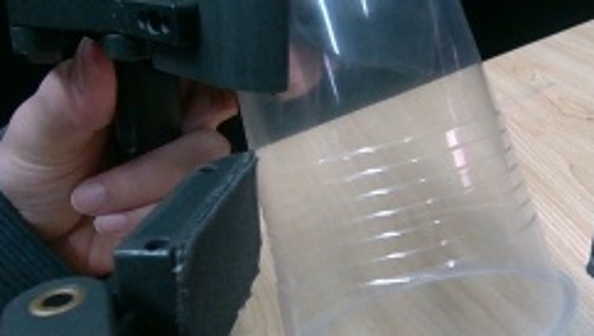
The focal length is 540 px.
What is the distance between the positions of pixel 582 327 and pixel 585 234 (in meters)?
0.065

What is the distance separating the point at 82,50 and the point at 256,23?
0.276 ft

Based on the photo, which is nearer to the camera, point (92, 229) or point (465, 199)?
point (465, 199)

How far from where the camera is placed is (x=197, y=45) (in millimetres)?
116

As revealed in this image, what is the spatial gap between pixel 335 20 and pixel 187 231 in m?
0.064

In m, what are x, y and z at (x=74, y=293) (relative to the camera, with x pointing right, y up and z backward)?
(-0.027, -0.016, -0.071)

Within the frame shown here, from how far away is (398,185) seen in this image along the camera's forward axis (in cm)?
11.4

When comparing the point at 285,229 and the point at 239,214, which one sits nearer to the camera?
the point at 239,214

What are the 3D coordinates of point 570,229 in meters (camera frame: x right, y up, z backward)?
(0.158, -0.036, -0.290)

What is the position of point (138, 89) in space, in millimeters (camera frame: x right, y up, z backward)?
(-57, 29, -206)

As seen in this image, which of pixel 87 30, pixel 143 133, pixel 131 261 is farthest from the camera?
pixel 143 133

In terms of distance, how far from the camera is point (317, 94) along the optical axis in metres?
0.118

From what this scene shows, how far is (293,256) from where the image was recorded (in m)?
0.122

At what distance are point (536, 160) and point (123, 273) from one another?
1.092ft

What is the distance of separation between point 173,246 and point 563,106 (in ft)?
1.283

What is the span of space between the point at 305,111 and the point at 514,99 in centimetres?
34.9

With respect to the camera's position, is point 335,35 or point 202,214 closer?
point 202,214

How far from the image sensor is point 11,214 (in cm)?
22.9

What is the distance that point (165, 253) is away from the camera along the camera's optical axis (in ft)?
0.226

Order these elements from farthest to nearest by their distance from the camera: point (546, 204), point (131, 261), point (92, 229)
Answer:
point (546, 204), point (92, 229), point (131, 261)

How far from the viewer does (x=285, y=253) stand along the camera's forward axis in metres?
0.124

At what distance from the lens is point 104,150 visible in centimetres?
21.9

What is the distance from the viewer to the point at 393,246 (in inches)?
4.44
